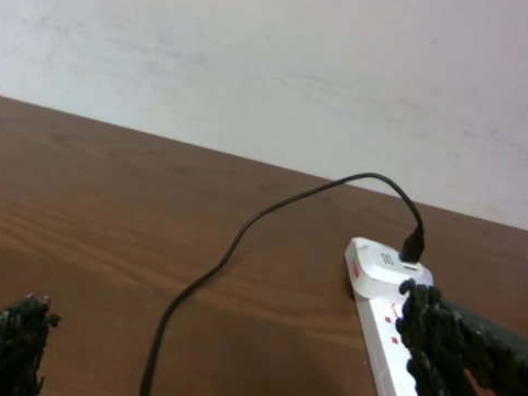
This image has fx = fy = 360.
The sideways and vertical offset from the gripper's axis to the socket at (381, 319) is 14 cm to the right and 16 cm down.
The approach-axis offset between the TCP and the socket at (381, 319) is 17 cm.
